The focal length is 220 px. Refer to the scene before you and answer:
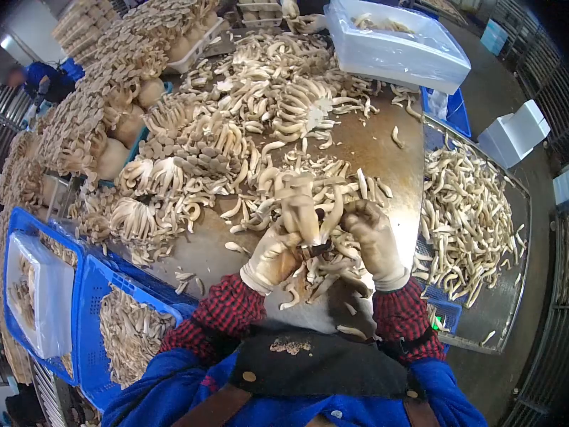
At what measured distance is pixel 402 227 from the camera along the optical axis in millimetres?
503

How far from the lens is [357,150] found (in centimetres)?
57.0

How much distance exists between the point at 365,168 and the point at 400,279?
0.35m

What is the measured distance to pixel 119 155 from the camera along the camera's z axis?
21.19 inches

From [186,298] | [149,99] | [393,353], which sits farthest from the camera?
[149,99]

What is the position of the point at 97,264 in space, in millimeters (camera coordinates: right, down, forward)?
(-516, 134, 428)

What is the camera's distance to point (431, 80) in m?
0.46

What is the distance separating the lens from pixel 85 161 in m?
0.37

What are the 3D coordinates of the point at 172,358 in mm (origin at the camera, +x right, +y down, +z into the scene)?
(-147, 193, 217)

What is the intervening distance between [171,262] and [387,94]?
884 millimetres

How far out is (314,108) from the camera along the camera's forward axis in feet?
1.72

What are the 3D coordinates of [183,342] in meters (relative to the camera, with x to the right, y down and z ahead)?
(-0.160, 0.207, 0.280)

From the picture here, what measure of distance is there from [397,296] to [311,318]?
243 millimetres

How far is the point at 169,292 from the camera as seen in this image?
52.8cm

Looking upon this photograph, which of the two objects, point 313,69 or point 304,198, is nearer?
point 304,198

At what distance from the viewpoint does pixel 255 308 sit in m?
0.34

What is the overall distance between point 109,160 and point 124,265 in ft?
1.12

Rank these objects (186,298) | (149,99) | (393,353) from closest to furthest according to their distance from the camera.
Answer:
1. (393,353)
2. (186,298)
3. (149,99)

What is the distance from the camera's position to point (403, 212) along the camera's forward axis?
20.26 inches

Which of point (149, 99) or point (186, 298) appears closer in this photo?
point (186, 298)

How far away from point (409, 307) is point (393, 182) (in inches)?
14.18

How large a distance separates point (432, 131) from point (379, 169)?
1.483 ft
